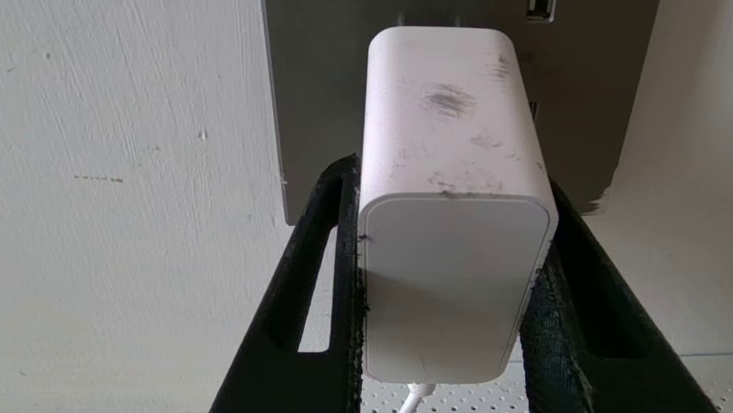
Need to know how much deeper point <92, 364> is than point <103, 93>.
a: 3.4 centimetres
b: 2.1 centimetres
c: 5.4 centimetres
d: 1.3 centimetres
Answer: c
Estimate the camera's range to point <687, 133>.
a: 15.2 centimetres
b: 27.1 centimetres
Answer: a
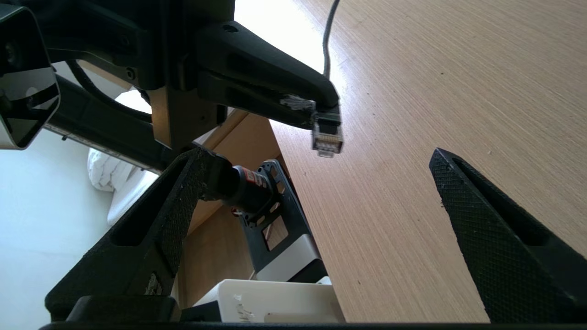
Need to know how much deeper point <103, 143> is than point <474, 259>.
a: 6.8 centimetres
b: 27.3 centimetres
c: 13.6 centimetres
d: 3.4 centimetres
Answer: b
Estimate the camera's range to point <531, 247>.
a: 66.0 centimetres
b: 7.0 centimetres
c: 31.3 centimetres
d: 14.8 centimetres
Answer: b
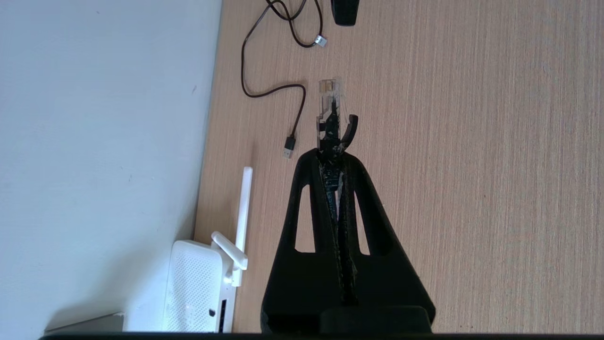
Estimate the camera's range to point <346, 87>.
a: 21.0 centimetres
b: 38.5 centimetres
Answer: b
